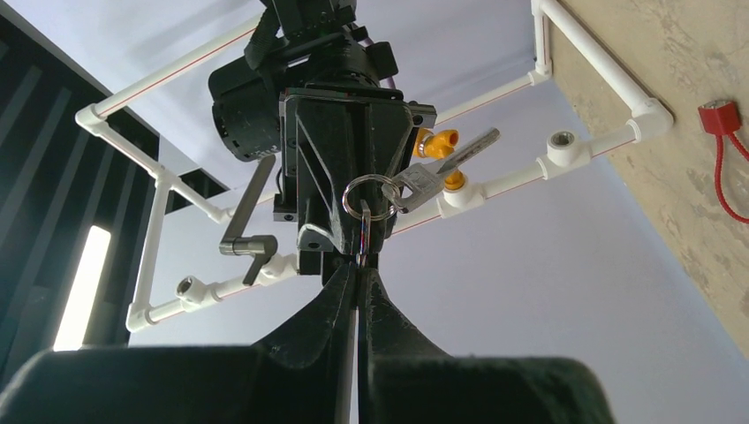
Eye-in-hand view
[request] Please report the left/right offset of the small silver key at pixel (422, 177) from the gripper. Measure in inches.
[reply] About 1.0 in to the right, I think.
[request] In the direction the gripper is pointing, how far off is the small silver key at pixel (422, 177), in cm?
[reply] Approx. 3.4 cm.
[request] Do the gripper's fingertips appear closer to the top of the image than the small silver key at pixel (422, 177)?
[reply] No.
